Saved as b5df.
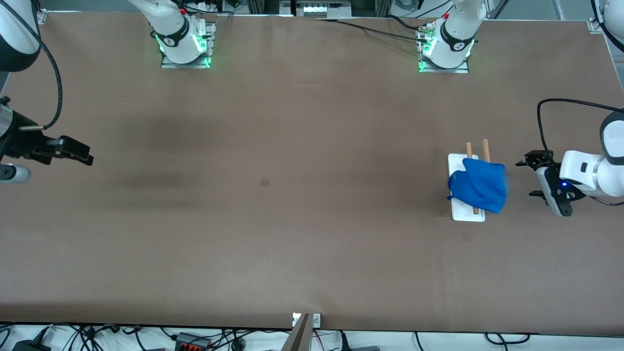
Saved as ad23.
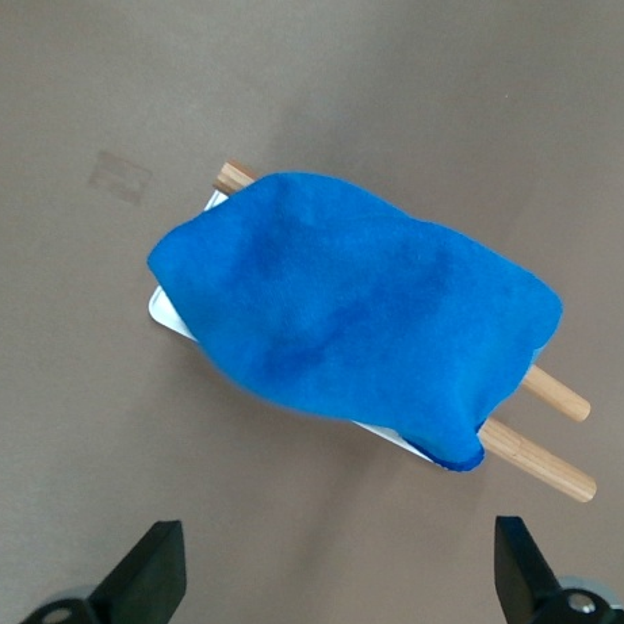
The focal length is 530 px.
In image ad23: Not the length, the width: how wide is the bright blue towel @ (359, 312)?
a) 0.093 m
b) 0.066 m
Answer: a) 0.093 m
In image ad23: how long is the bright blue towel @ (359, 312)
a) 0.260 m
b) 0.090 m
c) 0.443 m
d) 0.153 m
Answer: d) 0.153 m
